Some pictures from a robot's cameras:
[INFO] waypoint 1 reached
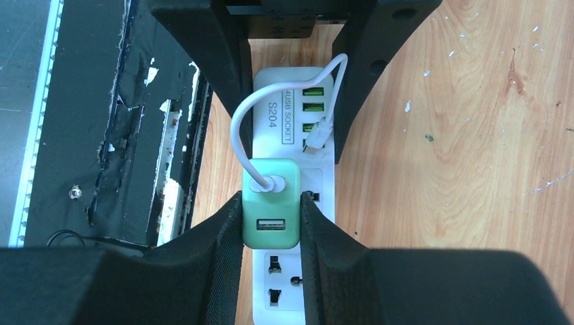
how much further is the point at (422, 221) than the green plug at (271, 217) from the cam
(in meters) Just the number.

0.068

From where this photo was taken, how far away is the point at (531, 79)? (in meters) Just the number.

0.190

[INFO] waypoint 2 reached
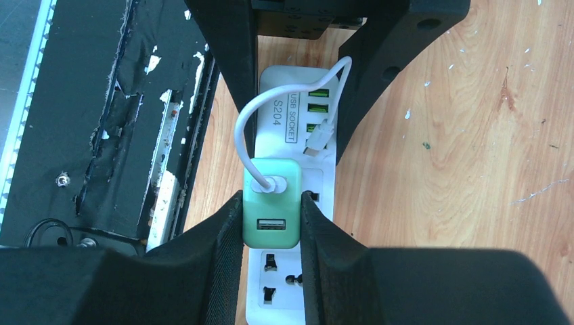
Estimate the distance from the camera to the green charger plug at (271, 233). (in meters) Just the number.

0.125

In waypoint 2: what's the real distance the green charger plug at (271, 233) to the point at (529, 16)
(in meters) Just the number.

0.237

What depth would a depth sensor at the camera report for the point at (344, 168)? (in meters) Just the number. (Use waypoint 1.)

0.200

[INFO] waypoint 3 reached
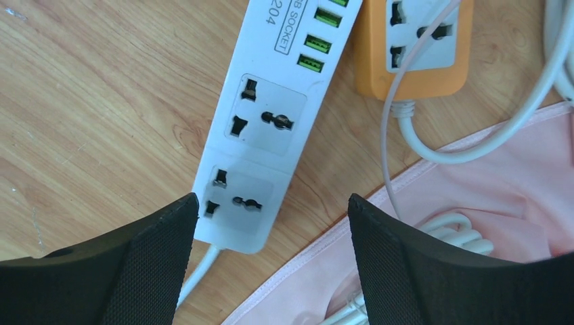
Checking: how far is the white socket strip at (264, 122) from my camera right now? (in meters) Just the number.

0.147

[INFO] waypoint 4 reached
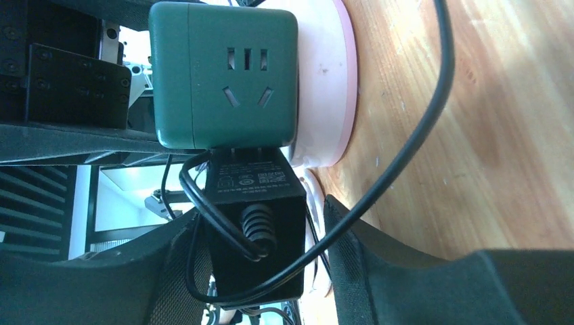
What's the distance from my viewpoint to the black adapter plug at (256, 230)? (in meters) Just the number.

0.096

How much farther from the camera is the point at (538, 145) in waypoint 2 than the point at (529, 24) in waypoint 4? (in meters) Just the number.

0.141

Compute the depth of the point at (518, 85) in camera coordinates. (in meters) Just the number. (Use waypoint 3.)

0.176

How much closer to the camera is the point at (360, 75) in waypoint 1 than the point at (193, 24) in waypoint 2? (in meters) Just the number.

0.079

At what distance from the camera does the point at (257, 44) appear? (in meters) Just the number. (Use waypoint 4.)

0.116

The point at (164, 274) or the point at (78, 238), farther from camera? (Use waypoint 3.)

point at (78, 238)

